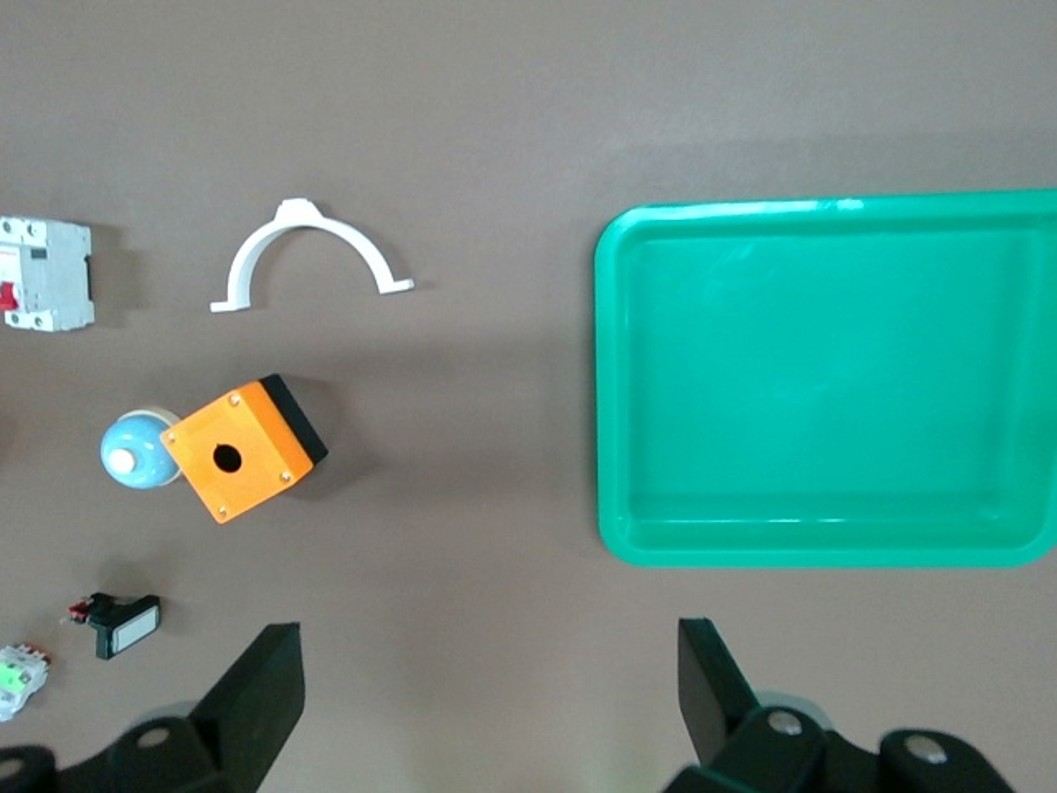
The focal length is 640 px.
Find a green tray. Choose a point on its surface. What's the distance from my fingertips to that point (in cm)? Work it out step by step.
Where the fingertips would meet: pixel (490, 631), depth ~ 16.4 cm
Green tray: pixel (828, 370), depth ~ 46.6 cm
Forward = object depth - fingertip depth = 46.6 - 16.4 = 30.2 cm
Right of the fingertips ~ 22.7 cm
Down from the fingertips ~ -8.0 cm
Straight-line distance = sqrt(forward**2 + right**2 + down**2) = sqrt(30.2**2 + 22.7**2 + (-8.0)**2) = 38.6 cm
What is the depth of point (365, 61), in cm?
44.1
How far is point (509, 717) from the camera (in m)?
0.559
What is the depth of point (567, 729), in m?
0.557
